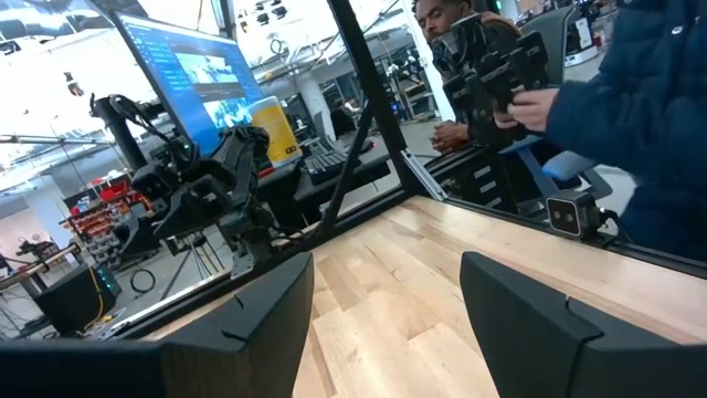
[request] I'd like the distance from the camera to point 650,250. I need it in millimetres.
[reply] Roughly 353 millimetres.
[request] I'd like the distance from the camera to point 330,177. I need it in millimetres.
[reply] Roughly 1084 millimetres.
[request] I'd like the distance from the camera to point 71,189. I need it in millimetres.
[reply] Roughly 4002 millimetres.
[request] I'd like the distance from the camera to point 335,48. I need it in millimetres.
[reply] Roughly 4371 millimetres.
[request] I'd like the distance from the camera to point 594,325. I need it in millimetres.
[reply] Roughly 62 millimetres.
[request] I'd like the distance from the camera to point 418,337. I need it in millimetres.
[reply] Roughly 377 millimetres.
